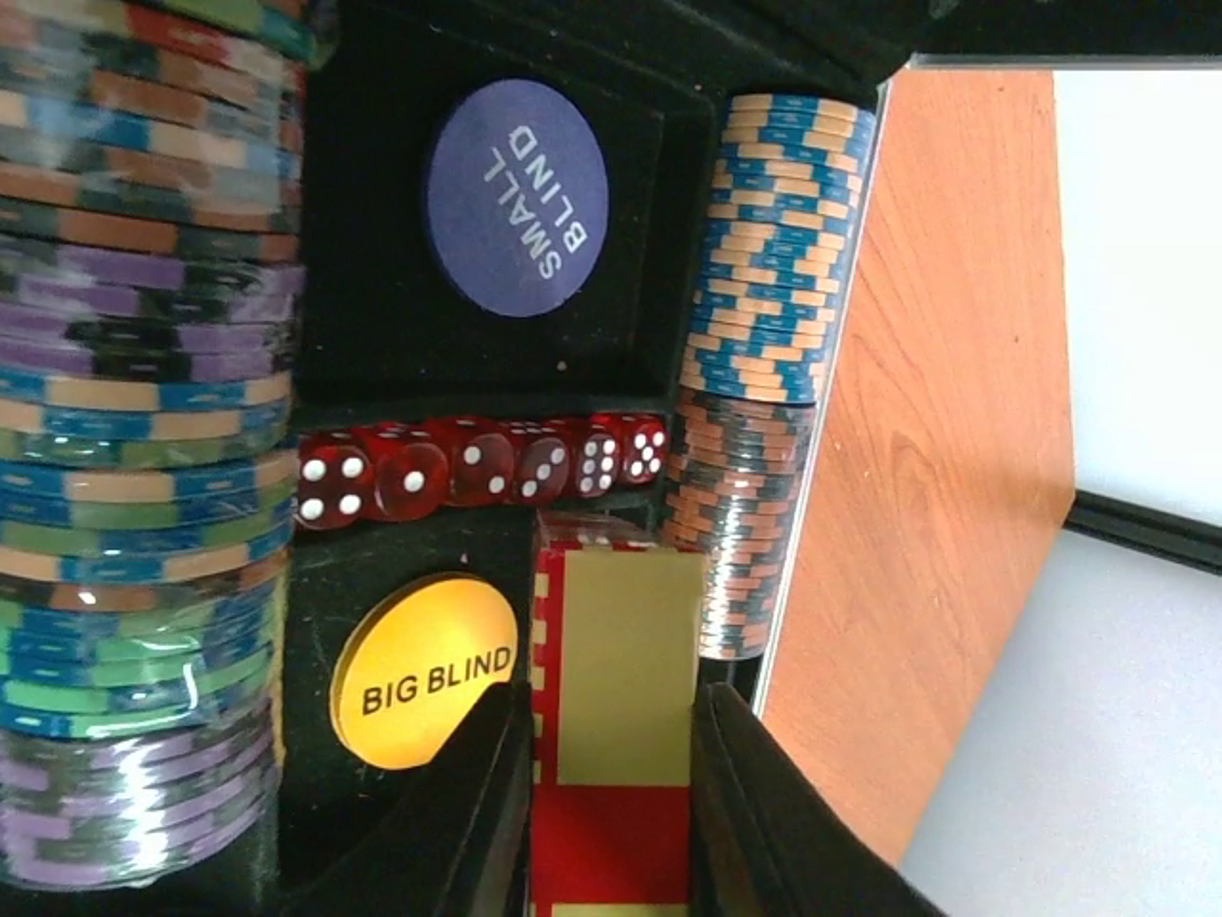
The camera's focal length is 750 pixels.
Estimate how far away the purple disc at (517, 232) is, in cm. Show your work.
Actual size ≈ 4.7 cm
Opposite edges: (517, 81), (517, 316)
Size in the image = 316 - 81 = 235 px
Depth = focal length · actual size / size in the image = 750 · 4.7 / 235 = 15.0 cm
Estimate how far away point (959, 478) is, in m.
0.415
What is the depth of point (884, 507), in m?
0.353
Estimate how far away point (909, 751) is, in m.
0.485
